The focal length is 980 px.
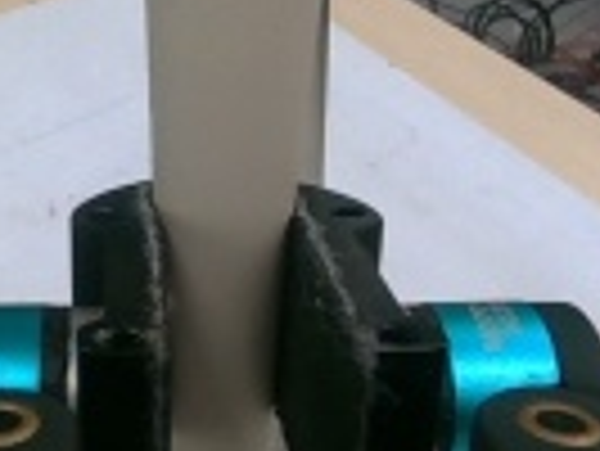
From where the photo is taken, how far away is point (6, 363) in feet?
0.257

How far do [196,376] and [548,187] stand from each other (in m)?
0.409

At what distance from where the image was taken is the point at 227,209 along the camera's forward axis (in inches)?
3.72

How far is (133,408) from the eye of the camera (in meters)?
0.075

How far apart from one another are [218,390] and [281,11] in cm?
3.9

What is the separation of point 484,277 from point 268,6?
14.66 inches

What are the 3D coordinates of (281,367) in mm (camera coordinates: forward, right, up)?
(104, -2, -15)

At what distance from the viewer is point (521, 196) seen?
0.485 m

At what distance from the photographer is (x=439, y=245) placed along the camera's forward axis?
461 mm

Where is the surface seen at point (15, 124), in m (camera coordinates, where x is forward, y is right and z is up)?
(0.526, -0.157, 0.056)

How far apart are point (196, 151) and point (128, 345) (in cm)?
2.3

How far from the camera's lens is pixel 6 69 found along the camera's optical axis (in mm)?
565

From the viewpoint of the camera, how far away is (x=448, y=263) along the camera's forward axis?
1.482ft

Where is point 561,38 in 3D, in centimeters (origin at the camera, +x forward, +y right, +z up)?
(176.0, 42.7, 31.5)

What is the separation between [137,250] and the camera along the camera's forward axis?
0.294 feet

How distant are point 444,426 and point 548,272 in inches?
14.97

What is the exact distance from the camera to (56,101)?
54.2cm
